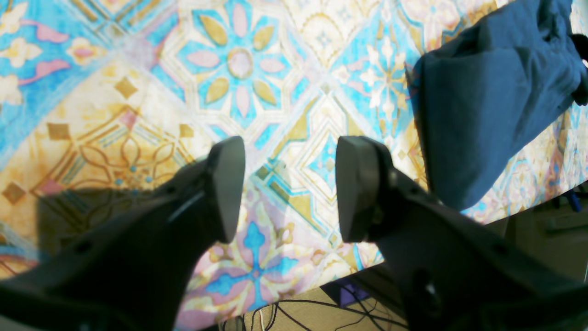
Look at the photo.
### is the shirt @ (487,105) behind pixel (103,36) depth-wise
yes

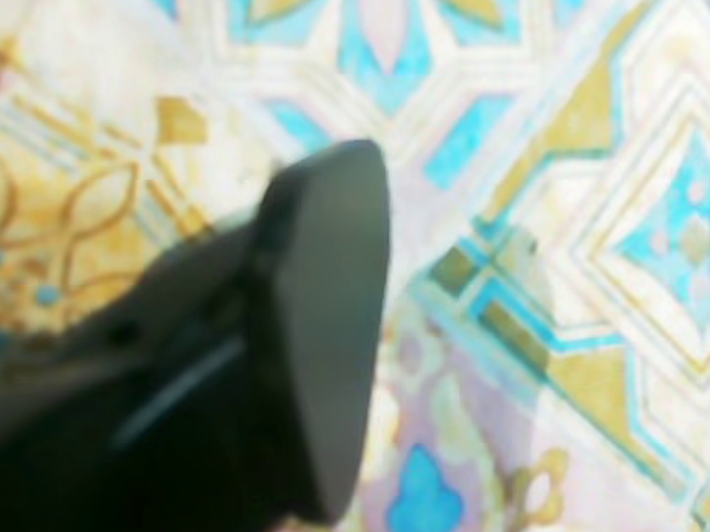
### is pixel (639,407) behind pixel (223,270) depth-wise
yes

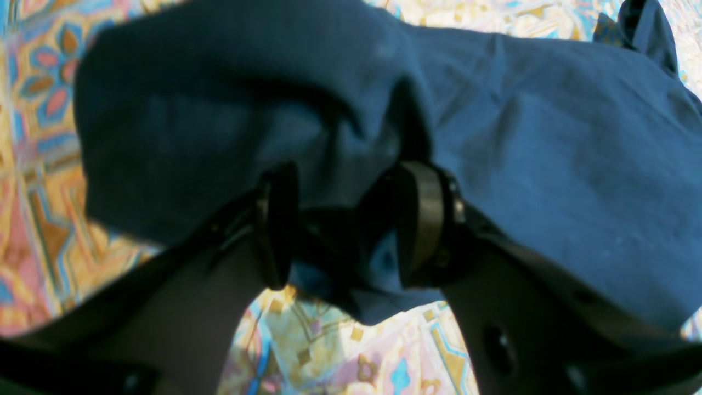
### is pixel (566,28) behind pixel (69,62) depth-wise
yes

